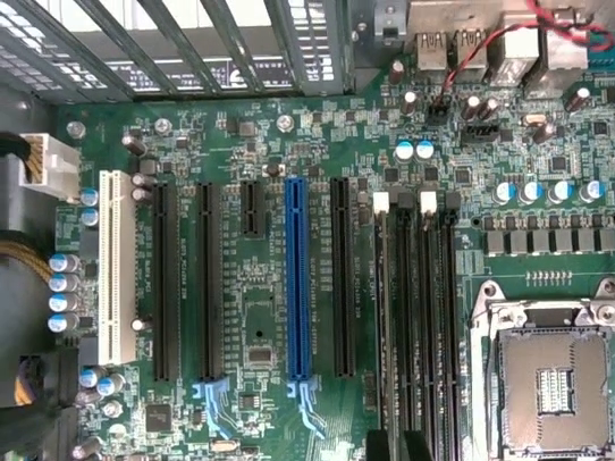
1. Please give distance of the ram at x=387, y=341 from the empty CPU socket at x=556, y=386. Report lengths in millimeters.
Around 81 millimeters.
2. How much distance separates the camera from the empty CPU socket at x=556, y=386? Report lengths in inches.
Around 8.0 inches.
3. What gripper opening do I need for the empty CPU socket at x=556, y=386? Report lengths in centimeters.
Around 4.6 centimeters.
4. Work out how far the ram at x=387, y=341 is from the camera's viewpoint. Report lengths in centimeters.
Around 20.2 centimeters.
